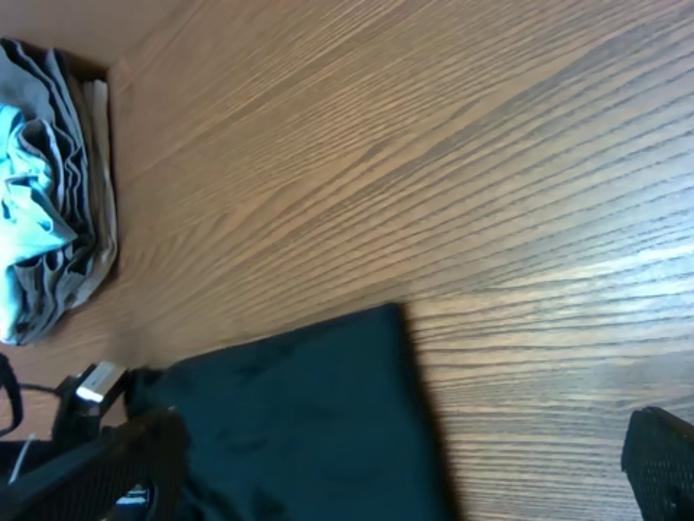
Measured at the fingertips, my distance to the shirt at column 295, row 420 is 0.284 m.
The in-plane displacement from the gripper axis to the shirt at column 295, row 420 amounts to 0.085 m left and 0.186 m down.
